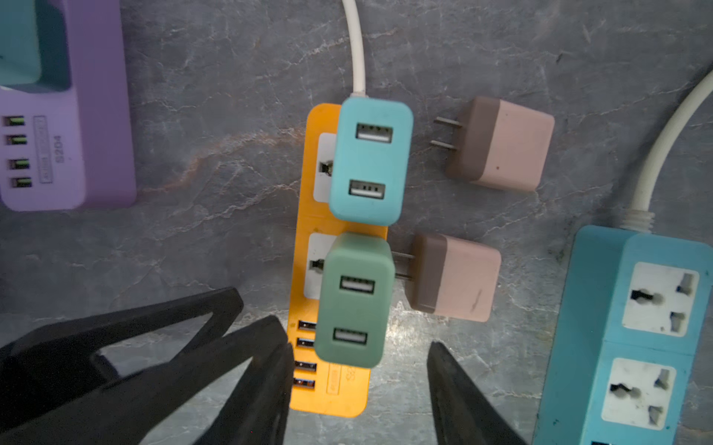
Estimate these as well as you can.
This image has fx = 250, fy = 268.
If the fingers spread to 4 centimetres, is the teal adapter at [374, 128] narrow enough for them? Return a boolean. True
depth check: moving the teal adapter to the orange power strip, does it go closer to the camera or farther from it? farther
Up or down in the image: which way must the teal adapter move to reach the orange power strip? down
